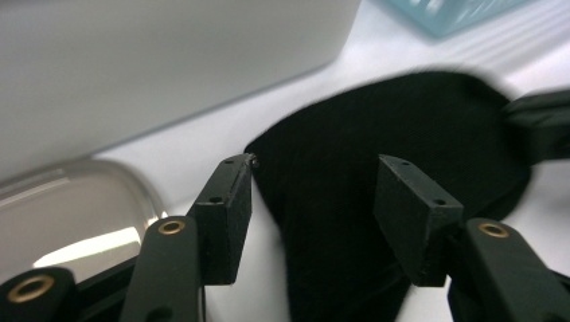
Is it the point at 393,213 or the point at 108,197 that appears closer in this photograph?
the point at 393,213

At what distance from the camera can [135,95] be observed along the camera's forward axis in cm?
12.0

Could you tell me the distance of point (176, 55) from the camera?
0.12 meters

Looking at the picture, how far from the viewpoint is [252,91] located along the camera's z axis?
0.525 feet

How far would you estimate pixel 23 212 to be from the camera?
120mm

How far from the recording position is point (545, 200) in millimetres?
147

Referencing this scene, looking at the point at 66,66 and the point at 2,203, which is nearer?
the point at 66,66

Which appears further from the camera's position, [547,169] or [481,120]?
[547,169]

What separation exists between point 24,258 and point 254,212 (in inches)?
3.54

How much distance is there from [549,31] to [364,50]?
154 millimetres

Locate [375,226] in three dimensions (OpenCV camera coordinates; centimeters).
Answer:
(3.0, 2.2, 9.8)

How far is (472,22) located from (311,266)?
218 mm

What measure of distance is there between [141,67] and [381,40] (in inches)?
6.23

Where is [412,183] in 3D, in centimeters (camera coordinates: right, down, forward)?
(3.4, 0.6, 7.8)

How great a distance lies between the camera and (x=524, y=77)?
194 mm

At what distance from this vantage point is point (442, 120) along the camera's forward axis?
0.12 metres

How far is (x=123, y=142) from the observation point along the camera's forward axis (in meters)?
0.14

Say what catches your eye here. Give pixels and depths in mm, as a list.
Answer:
- black cloth (375, 134): 123 mm
